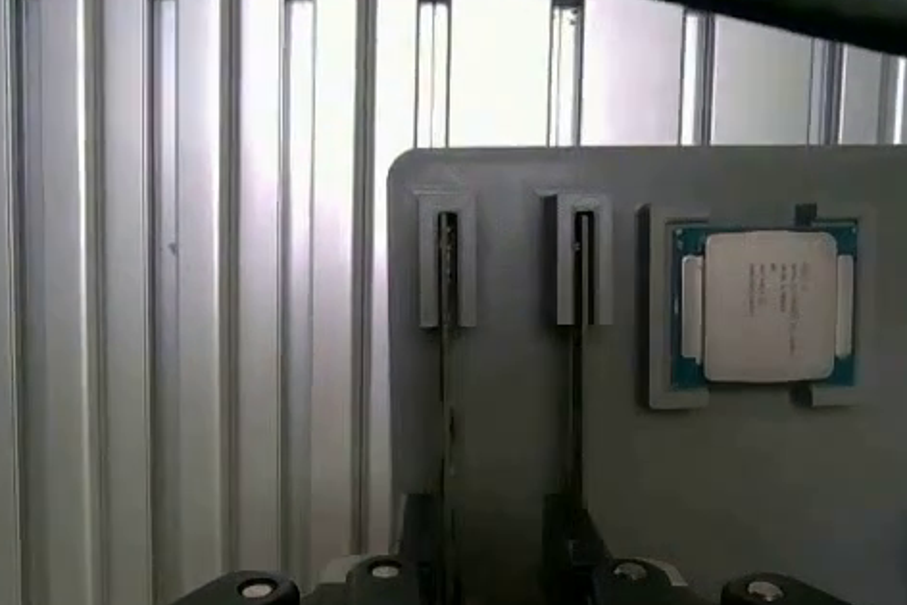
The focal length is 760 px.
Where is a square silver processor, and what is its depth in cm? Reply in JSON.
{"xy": [769, 279], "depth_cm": 20.8}
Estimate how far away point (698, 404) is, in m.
0.213
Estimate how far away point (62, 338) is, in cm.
22.7
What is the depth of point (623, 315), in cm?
22.1
